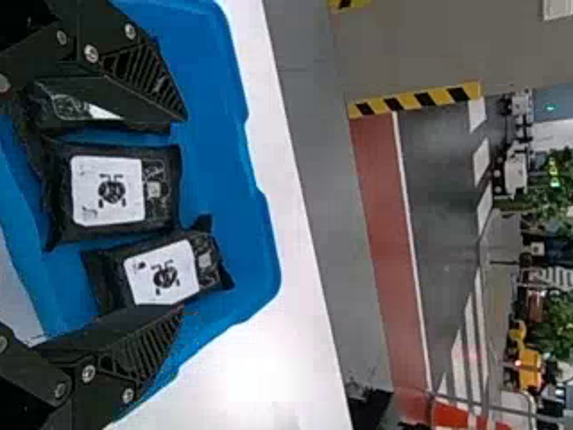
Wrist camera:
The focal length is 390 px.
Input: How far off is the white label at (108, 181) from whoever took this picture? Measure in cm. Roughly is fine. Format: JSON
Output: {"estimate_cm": 32}
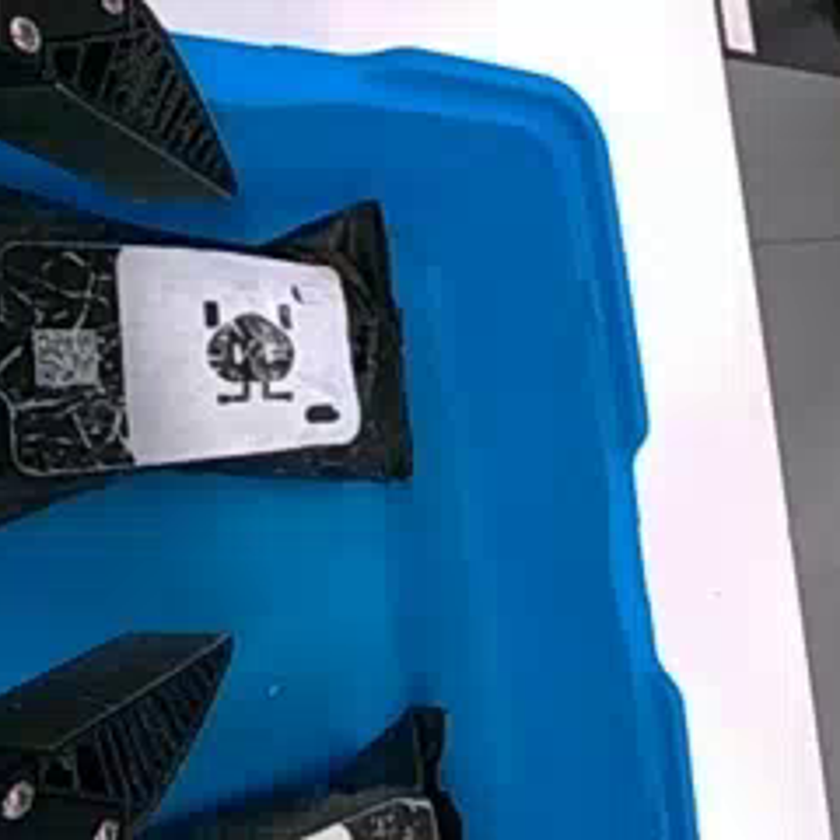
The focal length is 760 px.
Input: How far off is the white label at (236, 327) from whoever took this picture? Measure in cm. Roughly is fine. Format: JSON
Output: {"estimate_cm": 21}
